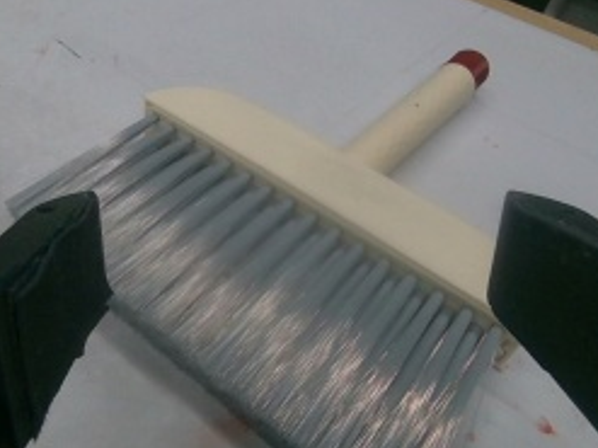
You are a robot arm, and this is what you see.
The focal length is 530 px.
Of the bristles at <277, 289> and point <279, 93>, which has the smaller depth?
the bristles at <277, 289>

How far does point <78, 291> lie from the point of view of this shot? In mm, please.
82 millimetres

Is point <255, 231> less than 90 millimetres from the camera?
nope

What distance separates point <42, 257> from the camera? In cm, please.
7.2 centimetres

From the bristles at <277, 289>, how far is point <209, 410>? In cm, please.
4.0 centimetres

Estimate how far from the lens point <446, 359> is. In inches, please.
6.2 inches

